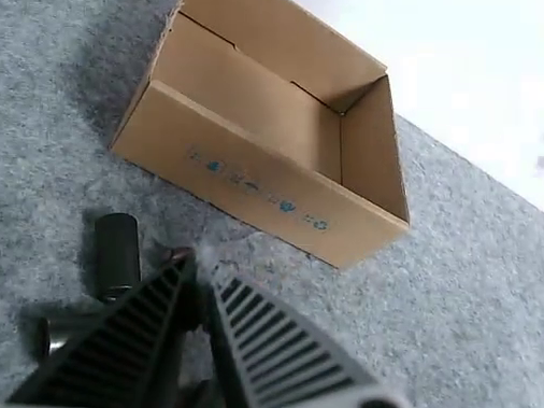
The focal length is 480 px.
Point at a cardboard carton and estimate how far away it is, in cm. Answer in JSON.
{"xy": [260, 111], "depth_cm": 32.7}
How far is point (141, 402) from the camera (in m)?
0.080
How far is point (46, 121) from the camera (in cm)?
22.7
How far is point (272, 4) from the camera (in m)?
0.326
